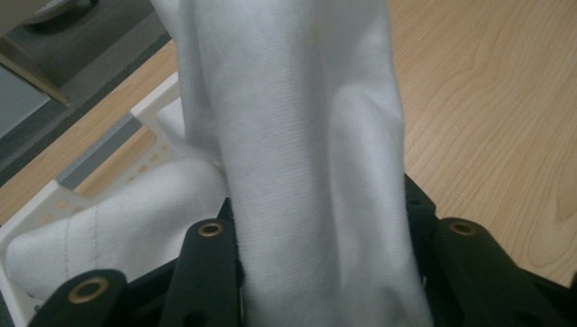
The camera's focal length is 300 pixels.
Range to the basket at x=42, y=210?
231 millimetres
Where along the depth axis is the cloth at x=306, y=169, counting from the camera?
67 millimetres
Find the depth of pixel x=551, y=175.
239 millimetres
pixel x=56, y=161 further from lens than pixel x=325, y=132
yes
